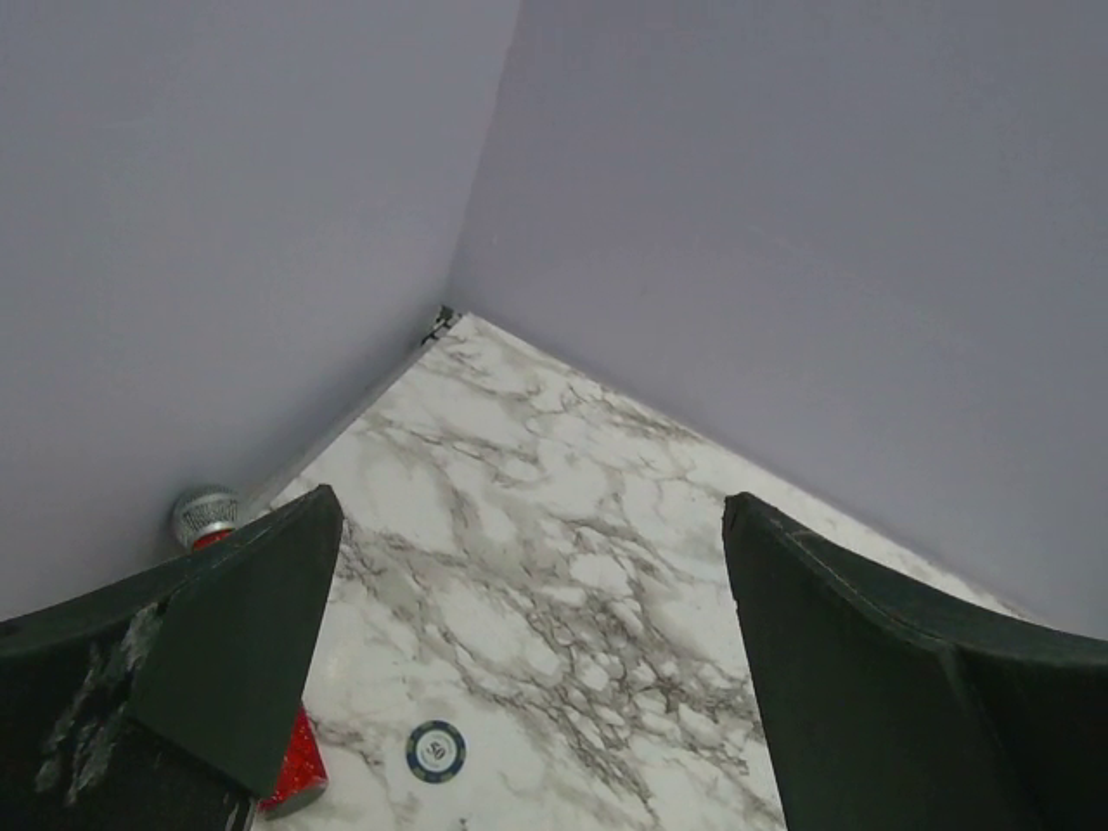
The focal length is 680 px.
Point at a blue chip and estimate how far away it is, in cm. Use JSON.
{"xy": [437, 745], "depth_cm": 45.2}
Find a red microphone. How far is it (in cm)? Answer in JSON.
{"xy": [205, 511], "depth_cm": 47.0}
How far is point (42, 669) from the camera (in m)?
0.064
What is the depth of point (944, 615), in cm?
8.0
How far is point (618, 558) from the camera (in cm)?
62.0
